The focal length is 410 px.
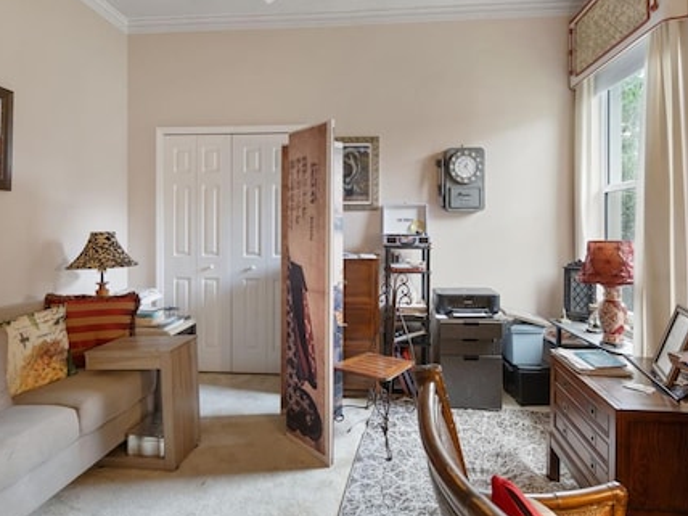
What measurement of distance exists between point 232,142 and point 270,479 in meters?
2.67

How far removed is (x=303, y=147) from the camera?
2.54 m

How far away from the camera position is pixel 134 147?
3.80 metres

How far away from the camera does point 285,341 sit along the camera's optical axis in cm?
297

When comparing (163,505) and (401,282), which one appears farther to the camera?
(401,282)

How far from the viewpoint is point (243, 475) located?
2371 mm

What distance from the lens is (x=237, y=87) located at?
3.64 meters

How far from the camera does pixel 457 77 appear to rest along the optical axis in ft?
11.2

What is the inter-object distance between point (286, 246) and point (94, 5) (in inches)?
102

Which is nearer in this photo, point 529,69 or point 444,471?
point 444,471

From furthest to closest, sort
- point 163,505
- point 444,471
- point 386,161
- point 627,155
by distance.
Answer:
point 386,161, point 627,155, point 163,505, point 444,471

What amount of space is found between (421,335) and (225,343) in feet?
5.85

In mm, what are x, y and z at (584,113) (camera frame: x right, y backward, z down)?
(1863, -3102, -1130)

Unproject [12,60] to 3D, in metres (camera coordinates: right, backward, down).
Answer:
(-2.13, -2.60, -1.28)

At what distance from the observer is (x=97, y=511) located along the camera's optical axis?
81.7 inches

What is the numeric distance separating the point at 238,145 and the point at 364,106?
1171mm

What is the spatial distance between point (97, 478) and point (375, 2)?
3729 mm

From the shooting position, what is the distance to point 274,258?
3.74 metres

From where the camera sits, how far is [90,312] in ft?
8.86

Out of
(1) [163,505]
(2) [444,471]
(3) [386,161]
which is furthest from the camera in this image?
(3) [386,161]

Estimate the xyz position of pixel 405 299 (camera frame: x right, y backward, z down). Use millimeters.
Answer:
(520, -3501, 334)

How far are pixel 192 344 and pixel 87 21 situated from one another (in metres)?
2.75
